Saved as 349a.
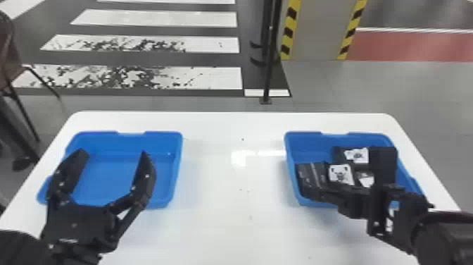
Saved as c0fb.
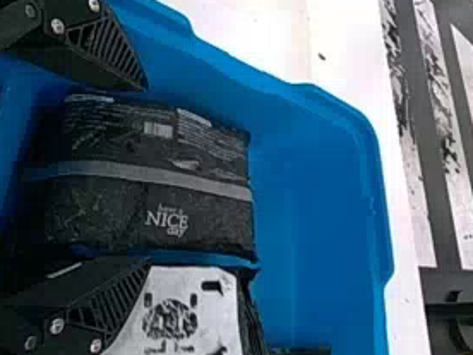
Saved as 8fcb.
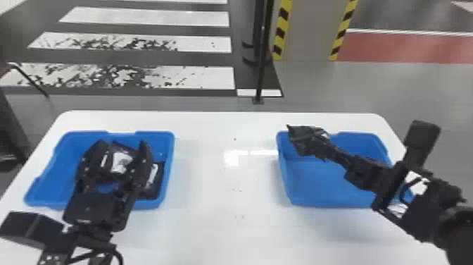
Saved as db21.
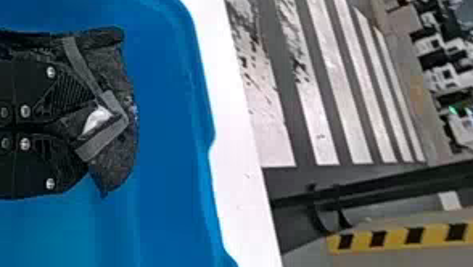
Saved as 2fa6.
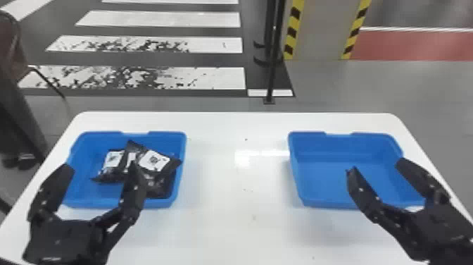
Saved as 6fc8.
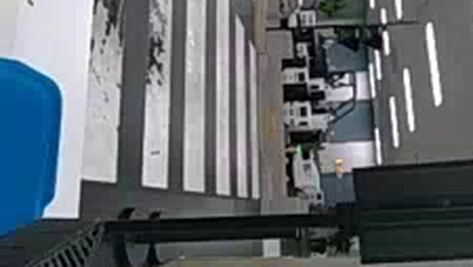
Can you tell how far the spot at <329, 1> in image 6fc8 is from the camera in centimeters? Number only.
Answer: 692.4
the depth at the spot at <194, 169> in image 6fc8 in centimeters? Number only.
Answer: 365.7
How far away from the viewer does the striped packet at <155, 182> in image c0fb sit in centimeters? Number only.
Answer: 19.2
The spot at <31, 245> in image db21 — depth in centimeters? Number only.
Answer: 20.1
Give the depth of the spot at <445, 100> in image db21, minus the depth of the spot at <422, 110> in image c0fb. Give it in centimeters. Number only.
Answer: 416.1
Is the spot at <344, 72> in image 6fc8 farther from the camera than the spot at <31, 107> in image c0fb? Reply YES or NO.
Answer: YES
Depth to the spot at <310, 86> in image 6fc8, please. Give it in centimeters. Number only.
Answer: 732.9
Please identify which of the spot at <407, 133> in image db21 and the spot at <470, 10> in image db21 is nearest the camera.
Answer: spot at <407, 133> in image db21
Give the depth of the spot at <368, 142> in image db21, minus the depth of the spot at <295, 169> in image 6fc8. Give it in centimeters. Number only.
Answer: -400.3
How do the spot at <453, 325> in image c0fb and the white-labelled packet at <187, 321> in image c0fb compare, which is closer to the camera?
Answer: white-labelled packet at <187, 321> in image c0fb
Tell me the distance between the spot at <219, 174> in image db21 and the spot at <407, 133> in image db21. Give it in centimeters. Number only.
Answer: 527.7
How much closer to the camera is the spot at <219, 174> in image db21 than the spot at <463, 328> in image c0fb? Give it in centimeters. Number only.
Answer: 148.7
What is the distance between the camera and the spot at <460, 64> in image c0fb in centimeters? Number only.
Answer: 305.4
